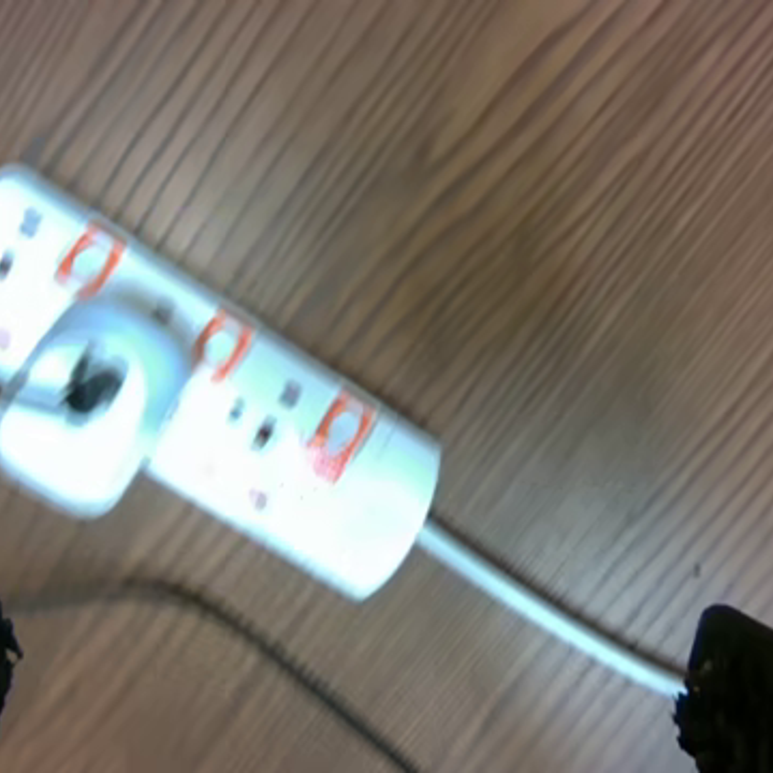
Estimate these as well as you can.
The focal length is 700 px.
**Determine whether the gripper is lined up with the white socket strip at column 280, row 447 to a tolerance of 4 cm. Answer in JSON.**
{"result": false}

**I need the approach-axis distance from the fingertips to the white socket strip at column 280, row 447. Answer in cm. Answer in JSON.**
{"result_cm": 15.4}

